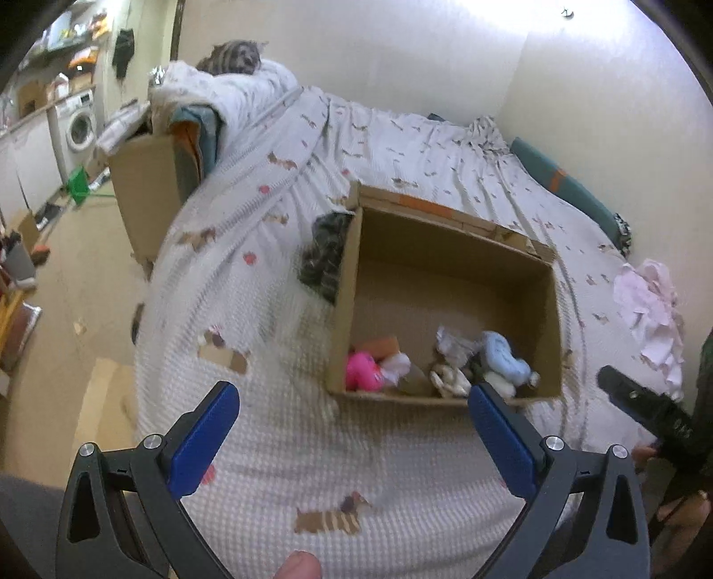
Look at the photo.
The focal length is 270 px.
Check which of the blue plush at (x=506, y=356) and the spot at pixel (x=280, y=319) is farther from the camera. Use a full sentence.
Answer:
When the blue plush at (x=506, y=356) and the spot at pixel (x=280, y=319) are compared by camera distance, the farther is the spot at pixel (x=280, y=319).
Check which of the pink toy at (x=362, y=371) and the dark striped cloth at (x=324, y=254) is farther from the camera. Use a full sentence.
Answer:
When the pink toy at (x=362, y=371) and the dark striped cloth at (x=324, y=254) are compared by camera distance, the farther is the dark striped cloth.
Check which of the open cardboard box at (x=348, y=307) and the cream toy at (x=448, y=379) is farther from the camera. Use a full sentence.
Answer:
When the open cardboard box at (x=348, y=307) and the cream toy at (x=448, y=379) are compared by camera distance, the farther is the cream toy.
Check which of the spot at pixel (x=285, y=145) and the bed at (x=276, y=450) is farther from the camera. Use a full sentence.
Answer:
When the spot at pixel (x=285, y=145) and the bed at (x=276, y=450) are compared by camera distance, the farther is the spot at pixel (x=285, y=145).
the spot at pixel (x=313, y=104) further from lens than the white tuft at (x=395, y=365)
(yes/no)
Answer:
yes
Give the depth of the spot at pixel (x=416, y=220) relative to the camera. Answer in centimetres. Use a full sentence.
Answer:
The range from the camera to the spot at pixel (x=416, y=220) is 27.8 centimetres.
